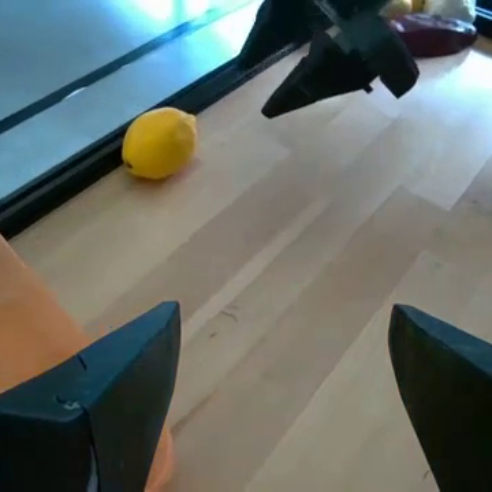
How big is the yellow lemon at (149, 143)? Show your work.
Real size ≈ 5.8 cm
Endpoints: (123, 143), (196, 143)
Size in the image = 196 - 123 = 73 px
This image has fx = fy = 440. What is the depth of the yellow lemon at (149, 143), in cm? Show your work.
Depth = focal length · real size / size in the image = 440 · 5.8 / 73 = 35.0 cm
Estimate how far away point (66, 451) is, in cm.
6.2
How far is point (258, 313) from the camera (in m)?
0.30
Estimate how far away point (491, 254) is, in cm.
34.4
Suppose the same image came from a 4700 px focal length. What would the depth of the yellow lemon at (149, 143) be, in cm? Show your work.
Depth = focal length · real size / size in the image = 4700 · 5.8 / 73 = 373.4 cm
